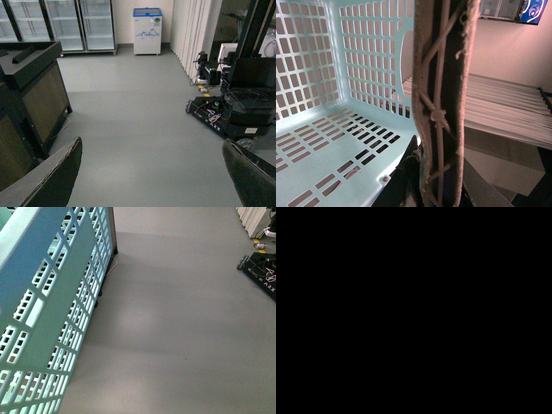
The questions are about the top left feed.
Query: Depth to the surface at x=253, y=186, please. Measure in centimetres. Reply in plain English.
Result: I'd estimate 7.7 cm.
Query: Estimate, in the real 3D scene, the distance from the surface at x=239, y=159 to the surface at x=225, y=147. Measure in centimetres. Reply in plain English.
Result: They're about 1.4 cm apart.
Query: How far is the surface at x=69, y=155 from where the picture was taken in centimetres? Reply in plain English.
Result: 8.3 cm.
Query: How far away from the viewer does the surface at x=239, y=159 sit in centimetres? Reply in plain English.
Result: About 8.4 cm.
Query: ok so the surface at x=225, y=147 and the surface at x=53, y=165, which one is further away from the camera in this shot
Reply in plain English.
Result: The surface at x=225, y=147.
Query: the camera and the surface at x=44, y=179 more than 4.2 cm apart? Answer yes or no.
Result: Yes
